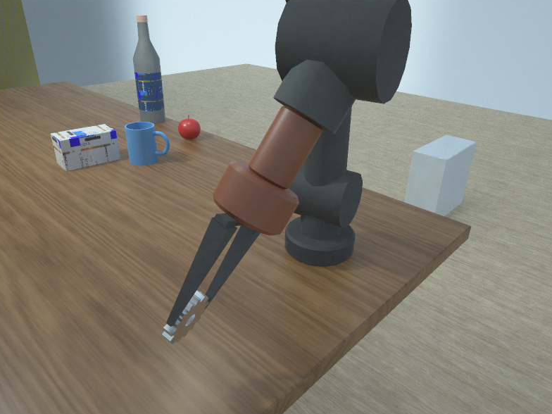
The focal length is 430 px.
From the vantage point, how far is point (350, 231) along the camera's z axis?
681 millimetres

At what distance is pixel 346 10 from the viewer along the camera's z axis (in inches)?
13.41

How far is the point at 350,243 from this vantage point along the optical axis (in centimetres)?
65.6

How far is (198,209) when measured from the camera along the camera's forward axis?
0.812 meters

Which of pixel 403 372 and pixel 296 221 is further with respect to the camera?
pixel 403 372

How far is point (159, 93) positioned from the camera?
4.172ft

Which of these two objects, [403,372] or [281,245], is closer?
[281,245]

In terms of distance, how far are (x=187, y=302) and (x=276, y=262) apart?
0.280 metres

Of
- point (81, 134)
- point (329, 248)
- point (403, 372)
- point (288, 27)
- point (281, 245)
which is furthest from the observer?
point (403, 372)

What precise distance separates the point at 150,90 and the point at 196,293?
973 mm

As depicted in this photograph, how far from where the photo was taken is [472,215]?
2451 mm

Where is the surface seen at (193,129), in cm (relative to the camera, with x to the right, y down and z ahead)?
(-22.3, -20.9, 114.4)

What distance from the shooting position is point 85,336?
0.514 meters

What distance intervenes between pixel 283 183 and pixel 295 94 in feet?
0.258

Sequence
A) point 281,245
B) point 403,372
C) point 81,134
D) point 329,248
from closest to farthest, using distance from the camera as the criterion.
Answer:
point 329,248
point 281,245
point 81,134
point 403,372

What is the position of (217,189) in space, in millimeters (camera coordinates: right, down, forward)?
(-53, -16, 390)

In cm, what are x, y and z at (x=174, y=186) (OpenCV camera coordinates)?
(-21.4, -4.2, 89.9)

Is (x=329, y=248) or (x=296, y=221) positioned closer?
(x=329, y=248)

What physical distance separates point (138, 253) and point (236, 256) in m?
0.291

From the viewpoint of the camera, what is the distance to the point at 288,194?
1.255ft

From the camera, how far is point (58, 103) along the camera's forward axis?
1.494m

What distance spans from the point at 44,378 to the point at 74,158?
61.6cm

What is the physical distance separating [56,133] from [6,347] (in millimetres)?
606
